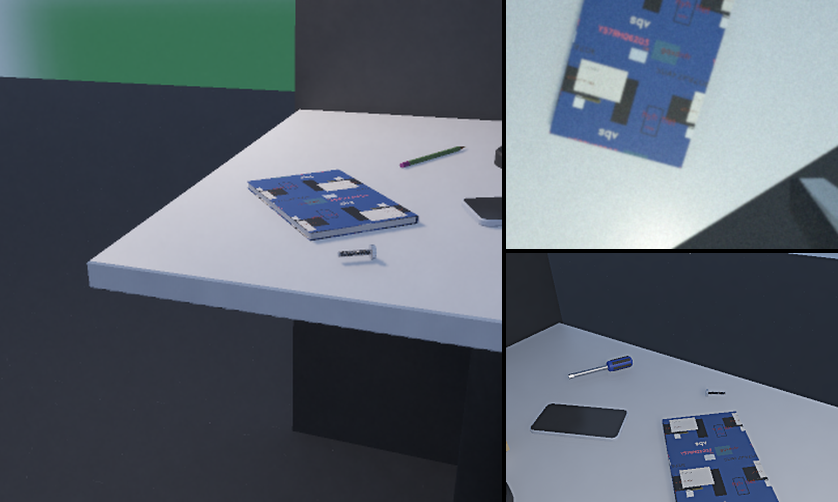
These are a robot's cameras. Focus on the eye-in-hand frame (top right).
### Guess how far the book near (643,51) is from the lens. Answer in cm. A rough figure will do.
I'd say 39 cm.

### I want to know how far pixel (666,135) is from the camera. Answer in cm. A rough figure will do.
Its depth is about 42 cm.

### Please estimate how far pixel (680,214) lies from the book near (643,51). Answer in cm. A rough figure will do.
Approximately 17 cm.

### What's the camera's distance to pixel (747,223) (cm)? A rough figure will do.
It's 130 cm away.

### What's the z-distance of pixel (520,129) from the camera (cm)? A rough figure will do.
Maybe 42 cm.

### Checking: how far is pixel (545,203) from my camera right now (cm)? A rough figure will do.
That's 44 cm.

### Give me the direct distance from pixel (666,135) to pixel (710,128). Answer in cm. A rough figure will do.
Best guess: 5 cm.

